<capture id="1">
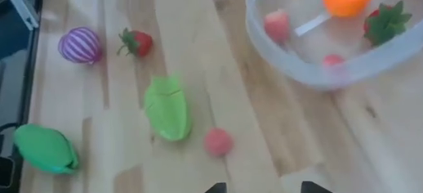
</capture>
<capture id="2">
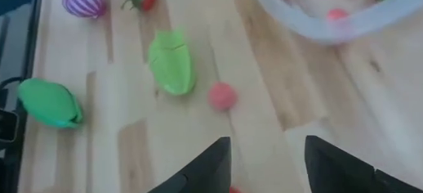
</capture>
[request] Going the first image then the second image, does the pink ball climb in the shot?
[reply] yes
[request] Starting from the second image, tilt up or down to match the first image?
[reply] up
